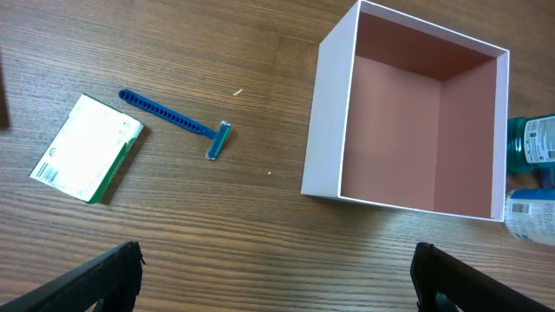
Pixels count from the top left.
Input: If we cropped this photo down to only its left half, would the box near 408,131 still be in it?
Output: no
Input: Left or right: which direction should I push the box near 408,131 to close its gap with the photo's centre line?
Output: left
